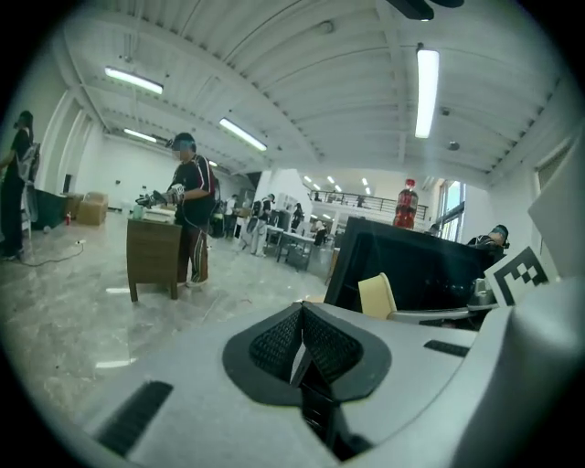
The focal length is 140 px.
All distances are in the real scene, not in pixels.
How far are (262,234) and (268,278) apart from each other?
1.414 m

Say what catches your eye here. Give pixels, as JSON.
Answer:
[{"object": "container", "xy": [377, 295]}, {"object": "wooden cabinet", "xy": [153, 256]}, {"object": "fridge", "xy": [412, 270]}]

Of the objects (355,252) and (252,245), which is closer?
(355,252)

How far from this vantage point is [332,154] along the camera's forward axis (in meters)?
3.032

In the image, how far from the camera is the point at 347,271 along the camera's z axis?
0.339 metres

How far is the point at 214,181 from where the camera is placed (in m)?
1.232

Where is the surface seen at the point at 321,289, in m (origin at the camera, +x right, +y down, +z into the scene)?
(0.430, 0.988, 2.321)

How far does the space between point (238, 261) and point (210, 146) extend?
3.859 meters

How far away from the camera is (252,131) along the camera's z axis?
269.1 cm

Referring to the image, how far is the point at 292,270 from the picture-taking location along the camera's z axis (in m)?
2.959

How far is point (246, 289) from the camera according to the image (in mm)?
1703

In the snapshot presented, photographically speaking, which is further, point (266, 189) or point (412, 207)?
point (266, 189)

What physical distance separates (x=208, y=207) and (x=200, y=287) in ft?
3.123

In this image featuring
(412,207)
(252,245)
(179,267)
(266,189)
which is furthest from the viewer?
(266,189)

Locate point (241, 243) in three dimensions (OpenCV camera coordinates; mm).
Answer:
(-1571, 289, 3771)

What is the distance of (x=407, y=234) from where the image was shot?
26.2 cm

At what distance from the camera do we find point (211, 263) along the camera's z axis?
2076mm

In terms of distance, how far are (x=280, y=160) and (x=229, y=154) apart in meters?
1.777
